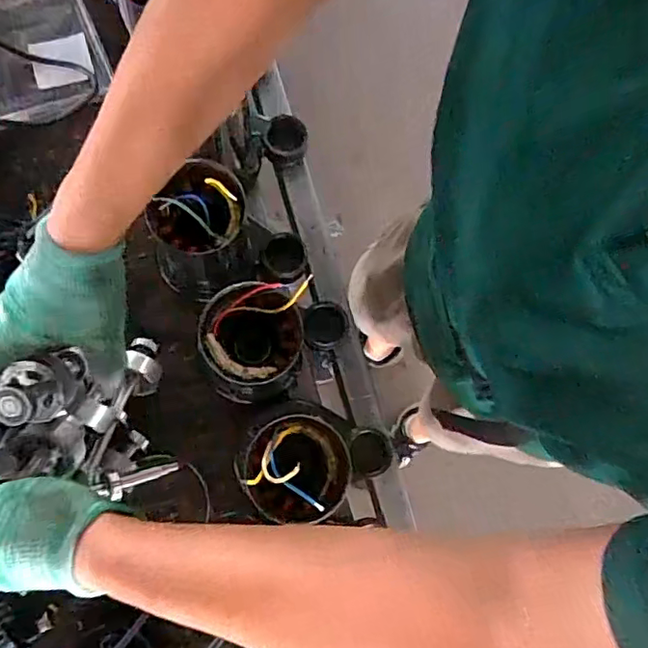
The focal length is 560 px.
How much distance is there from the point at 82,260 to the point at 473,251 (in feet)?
0.873

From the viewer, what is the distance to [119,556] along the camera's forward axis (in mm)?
337

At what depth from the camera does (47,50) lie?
2.240ft

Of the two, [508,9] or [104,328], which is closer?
[508,9]

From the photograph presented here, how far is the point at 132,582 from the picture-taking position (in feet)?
1.080

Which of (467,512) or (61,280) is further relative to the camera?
(467,512)

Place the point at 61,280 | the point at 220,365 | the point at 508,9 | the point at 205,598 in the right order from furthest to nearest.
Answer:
the point at 220,365, the point at 61,280, the point at 205,598, the point at 508,9

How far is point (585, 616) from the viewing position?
0.915 ft

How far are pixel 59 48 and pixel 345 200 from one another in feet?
3.024

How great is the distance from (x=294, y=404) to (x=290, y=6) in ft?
1.340

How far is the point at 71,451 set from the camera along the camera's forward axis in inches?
18.01

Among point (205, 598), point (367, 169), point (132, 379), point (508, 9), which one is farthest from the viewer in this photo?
point (367, 169)

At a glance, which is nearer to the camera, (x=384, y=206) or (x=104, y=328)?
(x=104, y=328)

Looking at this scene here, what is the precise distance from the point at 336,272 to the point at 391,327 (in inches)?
29.73

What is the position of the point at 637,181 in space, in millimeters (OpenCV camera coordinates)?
(131, -60, 235)

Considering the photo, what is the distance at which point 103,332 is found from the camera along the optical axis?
1.326 ft

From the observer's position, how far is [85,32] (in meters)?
0.677

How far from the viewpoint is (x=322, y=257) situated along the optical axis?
5.028 ft

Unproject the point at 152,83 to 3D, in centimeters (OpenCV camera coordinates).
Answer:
(-11.0, -15.5, 36.1)

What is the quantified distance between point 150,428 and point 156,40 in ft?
1.358

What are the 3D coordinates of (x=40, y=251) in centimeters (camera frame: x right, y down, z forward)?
(-19.5, -5.0, 38.7)

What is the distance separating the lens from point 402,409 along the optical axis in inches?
55.64

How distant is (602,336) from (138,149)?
1.020ft
